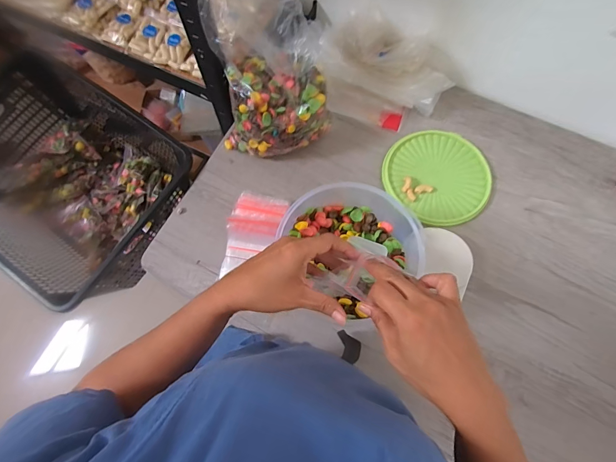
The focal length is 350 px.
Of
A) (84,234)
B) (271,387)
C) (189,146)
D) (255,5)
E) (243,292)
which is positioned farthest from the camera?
(189,146)

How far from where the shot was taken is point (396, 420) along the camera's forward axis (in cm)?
29.0

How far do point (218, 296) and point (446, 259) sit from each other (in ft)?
1.498

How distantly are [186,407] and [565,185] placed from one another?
797 millimetres

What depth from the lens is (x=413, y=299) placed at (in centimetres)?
32.5

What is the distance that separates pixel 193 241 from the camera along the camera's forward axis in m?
0.678

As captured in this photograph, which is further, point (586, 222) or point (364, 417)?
point (586, 222)

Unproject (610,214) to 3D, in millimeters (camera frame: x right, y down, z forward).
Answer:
(561, -30, 723)

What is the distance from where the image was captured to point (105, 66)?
102.0 centimetres

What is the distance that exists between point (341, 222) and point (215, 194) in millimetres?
281

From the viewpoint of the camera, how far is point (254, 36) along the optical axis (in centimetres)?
72.2

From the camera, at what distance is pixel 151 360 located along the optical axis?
33.7 cm

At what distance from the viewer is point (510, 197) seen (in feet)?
2.400

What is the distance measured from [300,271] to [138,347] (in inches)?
7.42

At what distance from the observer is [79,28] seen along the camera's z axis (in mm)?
663

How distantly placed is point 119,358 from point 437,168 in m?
0.661

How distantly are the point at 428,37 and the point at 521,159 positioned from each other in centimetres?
31.0

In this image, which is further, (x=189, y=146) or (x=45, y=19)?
(x=189, y=146)

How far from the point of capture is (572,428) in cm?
61.6

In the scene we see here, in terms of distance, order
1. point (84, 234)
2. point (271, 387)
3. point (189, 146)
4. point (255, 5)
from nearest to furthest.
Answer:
point (271, 387) → point (255, 5) → point (84, 234) → point (189, 146)

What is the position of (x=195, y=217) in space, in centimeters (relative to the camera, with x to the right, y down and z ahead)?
(-23.2, -2.7, 69.1)

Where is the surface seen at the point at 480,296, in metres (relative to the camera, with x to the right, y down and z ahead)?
(0.305, 0.119, 0.666)
